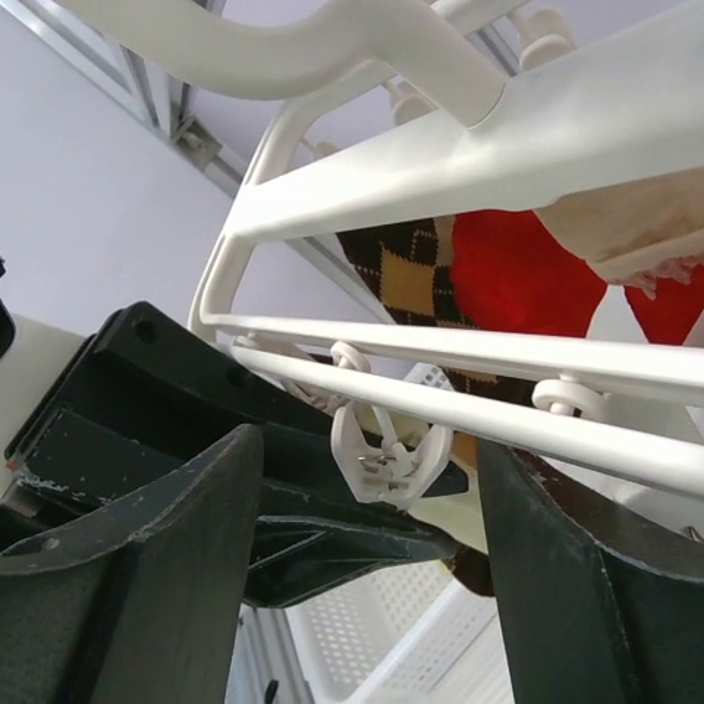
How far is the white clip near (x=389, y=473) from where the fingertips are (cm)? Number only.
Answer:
2.2
